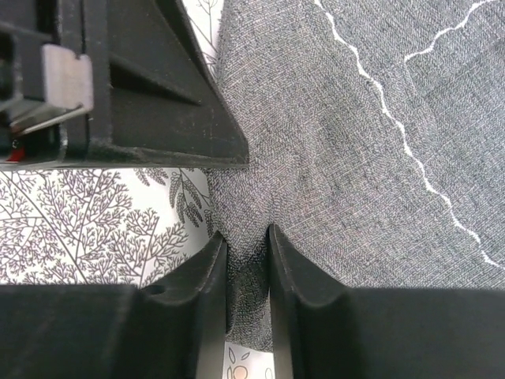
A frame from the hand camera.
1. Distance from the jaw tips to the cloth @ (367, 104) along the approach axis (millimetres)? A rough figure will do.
Looks like 57 millimeters.
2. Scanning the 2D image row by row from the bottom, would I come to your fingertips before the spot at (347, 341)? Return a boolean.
False.
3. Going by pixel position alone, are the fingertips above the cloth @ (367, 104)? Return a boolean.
False.
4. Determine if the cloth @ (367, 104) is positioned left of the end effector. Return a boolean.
false
